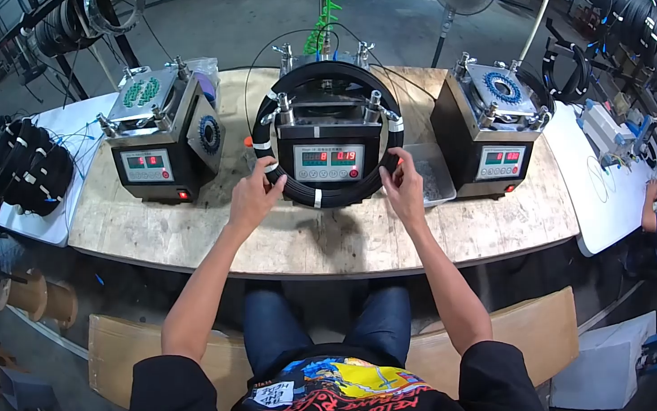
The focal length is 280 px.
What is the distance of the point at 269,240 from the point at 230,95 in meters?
0.550

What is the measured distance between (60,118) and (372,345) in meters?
1.723

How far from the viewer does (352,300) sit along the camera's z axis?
1.340m

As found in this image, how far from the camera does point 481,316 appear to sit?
0.391m

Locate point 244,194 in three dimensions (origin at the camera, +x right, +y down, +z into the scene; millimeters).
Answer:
(-160, -20, 509)

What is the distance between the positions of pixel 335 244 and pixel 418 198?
243 millimetres

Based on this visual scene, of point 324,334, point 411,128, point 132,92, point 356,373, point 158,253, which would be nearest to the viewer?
point 356,373

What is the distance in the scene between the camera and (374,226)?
2.262 ft

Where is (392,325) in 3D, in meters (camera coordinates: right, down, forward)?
(0.164, 0.309, 0.649)

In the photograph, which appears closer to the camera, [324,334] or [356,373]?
[356,373]

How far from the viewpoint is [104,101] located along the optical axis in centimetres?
93.4

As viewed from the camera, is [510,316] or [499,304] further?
[499,304]

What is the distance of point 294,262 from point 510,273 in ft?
4.567

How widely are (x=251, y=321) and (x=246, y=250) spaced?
192 millimetres

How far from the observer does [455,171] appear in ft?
2.150

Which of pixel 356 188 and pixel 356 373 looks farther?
pixel 356 188

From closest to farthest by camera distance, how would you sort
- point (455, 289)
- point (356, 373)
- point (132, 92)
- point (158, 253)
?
point (356, 373)
point (455, 289)
point (132, 92)
point (158, 253)

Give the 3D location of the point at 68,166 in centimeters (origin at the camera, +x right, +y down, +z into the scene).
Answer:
(-102.8, -10.9, 71.8)

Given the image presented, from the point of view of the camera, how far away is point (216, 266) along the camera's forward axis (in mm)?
448

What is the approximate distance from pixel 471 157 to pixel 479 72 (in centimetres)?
22.0

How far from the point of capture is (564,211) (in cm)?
69.8

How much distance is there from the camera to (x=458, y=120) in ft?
2.071

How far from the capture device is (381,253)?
2.172 feet
